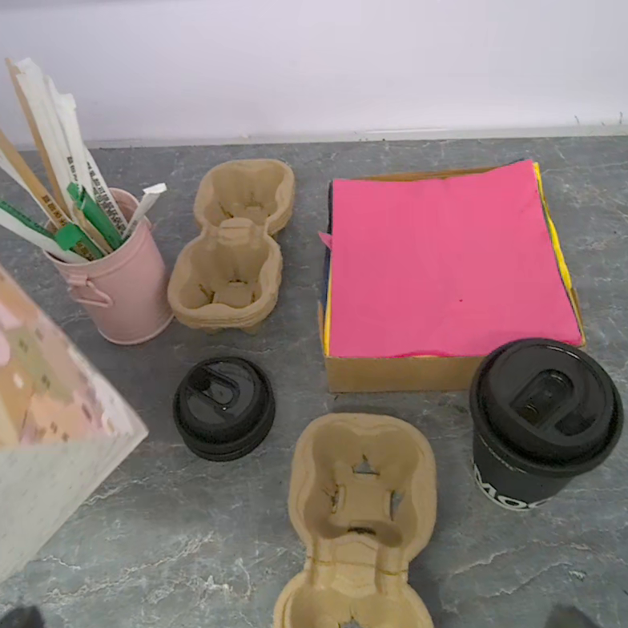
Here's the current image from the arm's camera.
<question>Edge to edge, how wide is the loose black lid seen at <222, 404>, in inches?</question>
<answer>3.5 inches</answer>
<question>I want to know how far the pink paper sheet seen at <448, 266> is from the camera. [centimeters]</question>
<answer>49.7 centimeters</answer>
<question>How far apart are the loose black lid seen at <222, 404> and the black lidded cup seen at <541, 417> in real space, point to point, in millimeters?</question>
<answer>254 millimeters</answer>
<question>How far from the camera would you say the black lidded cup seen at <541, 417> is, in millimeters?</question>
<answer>331 millimeters</answer>
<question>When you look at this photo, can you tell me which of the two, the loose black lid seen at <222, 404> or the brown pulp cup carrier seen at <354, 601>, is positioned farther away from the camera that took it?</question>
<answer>the loose black lid</answer>
